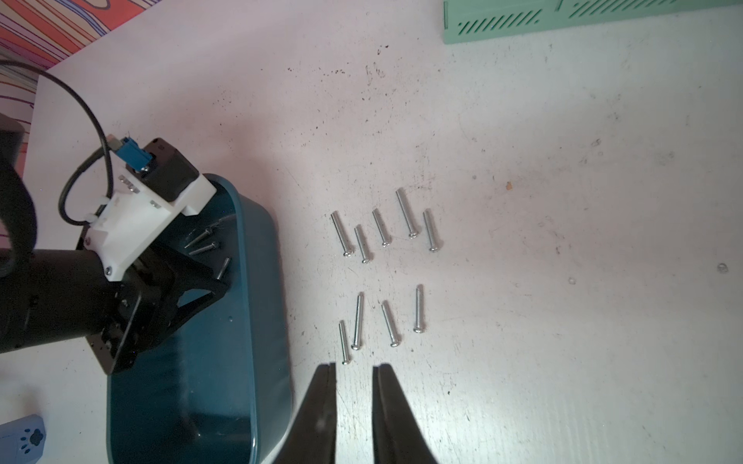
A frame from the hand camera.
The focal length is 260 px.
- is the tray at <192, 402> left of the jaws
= yep
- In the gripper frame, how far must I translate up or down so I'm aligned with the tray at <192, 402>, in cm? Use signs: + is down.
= 18.8
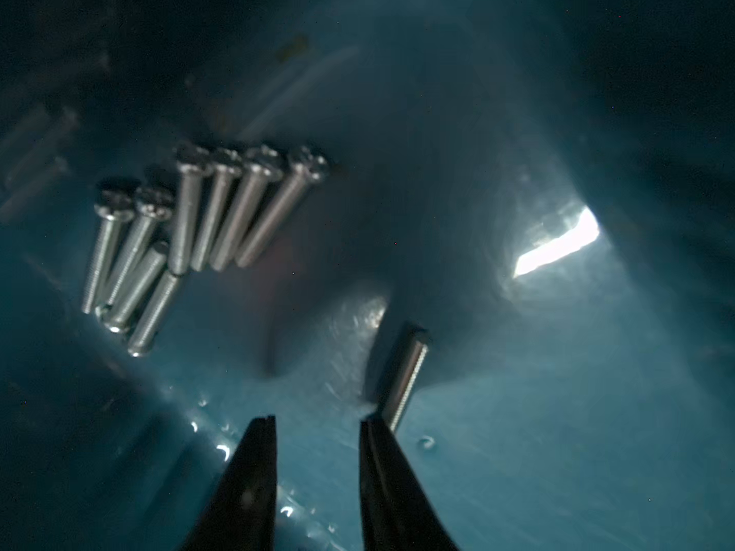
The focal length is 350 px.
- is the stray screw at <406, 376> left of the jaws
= nope
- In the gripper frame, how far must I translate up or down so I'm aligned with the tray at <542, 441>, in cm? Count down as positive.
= 0.5
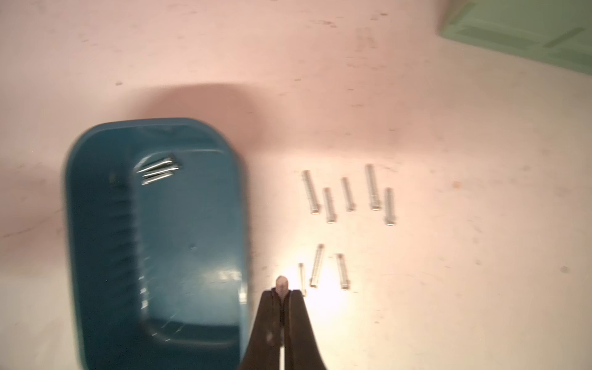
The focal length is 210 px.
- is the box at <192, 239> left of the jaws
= yep
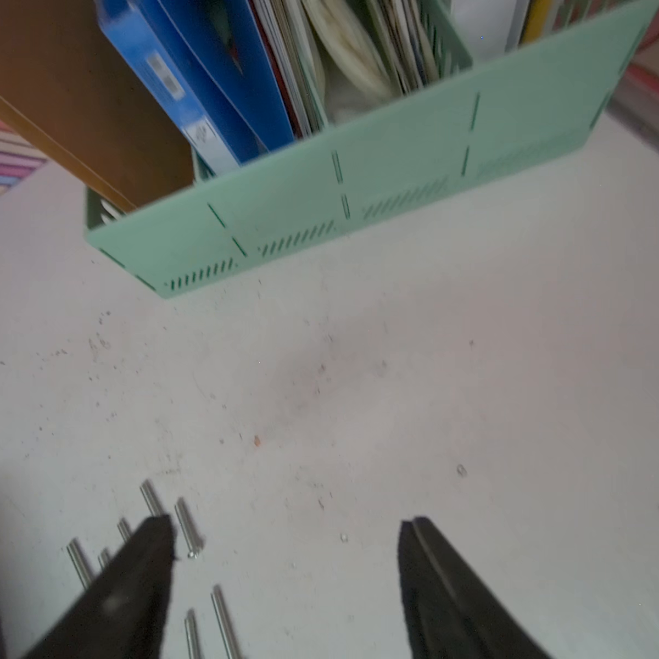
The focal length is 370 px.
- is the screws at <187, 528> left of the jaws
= yep
